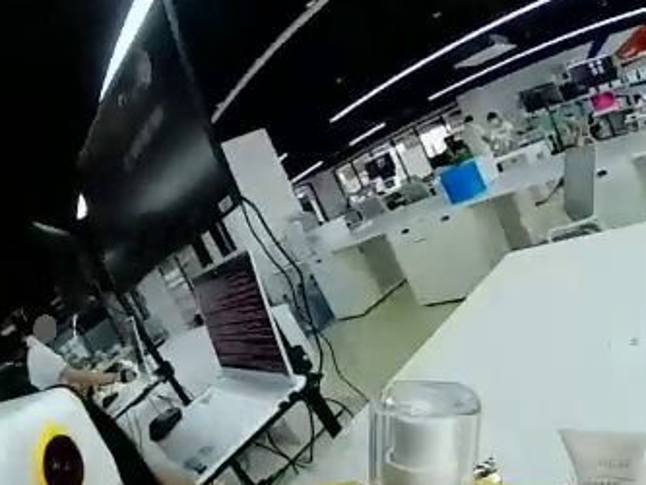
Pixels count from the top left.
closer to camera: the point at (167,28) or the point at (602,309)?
the point at (167,28)
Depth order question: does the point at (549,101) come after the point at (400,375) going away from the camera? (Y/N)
Y
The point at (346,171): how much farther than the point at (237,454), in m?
~5.129 m
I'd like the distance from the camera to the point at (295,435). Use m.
~2.091 m
